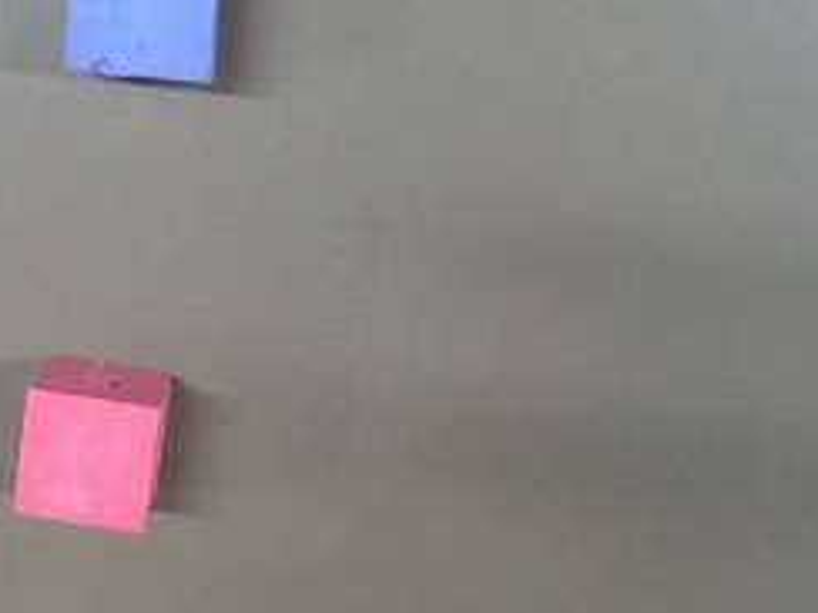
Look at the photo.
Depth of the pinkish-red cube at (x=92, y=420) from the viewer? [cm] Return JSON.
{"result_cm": 57.1}

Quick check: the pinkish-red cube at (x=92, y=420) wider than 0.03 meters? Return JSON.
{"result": true}

